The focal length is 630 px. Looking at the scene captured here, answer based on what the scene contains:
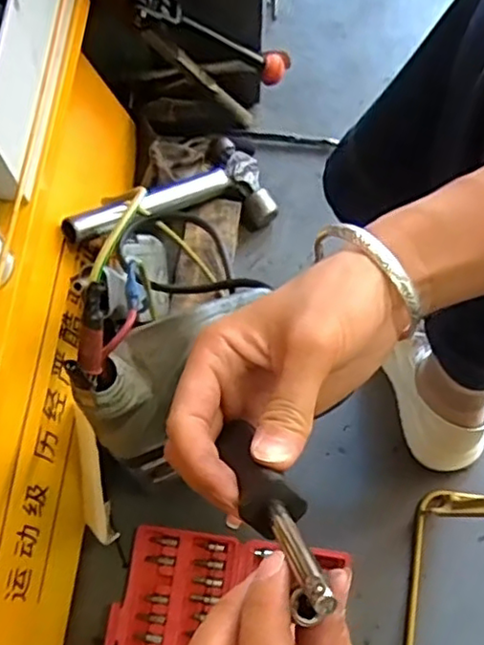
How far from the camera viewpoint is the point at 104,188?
84.5 cm

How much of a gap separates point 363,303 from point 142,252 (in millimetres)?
528

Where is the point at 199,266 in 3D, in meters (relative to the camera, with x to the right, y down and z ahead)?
(-0.053, -0.061, 0.835)

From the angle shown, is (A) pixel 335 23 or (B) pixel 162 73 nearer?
(B) pixel 162 73

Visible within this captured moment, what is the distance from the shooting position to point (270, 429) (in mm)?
238

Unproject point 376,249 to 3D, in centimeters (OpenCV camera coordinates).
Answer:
(5.7, -2.7, 27.9)

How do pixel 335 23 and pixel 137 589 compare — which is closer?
pixel 137 589

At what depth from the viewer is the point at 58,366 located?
28.47 inches

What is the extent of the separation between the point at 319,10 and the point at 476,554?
0.804 m

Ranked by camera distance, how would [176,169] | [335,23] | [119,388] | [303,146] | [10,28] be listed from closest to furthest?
[119,388], [10,28], [176,169], [303,146], [335,23]

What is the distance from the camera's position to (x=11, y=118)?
59.4 cm

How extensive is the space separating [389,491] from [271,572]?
25.24 inches

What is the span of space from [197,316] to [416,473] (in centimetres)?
39.9

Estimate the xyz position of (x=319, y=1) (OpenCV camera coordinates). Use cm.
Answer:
(11.3, -44.3, 104.7)

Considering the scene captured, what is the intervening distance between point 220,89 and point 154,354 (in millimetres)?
472

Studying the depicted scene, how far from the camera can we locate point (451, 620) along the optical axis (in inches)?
27.62

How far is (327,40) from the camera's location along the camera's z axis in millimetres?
1041

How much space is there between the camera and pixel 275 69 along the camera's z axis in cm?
85.2

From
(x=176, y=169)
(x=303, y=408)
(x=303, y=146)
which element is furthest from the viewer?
(x=303, y=146)

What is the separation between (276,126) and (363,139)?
0.474 metres

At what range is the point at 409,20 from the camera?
104.1cm

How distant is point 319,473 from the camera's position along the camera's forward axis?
2.550 feet

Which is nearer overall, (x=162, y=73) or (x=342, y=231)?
(x=342, y=231)
